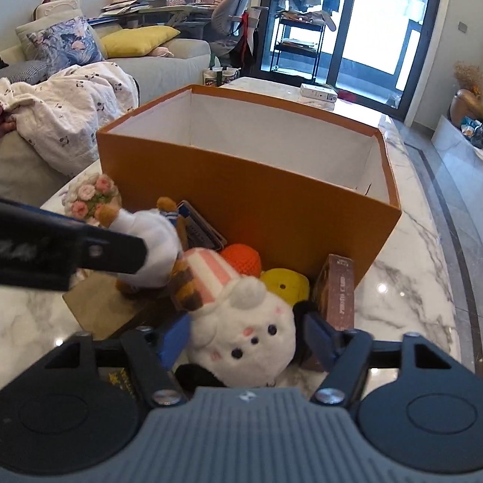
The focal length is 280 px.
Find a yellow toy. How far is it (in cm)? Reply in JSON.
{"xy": [285, 286], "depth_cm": 25.7}
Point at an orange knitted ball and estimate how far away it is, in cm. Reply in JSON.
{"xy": [242, 260], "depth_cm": 25.3}
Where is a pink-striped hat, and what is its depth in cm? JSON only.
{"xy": [210, 272], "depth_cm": 19.3}
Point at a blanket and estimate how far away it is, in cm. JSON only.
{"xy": [79, 108], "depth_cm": 65.3}
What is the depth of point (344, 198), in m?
0.20
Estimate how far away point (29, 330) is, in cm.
20.3
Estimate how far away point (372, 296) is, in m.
0.28
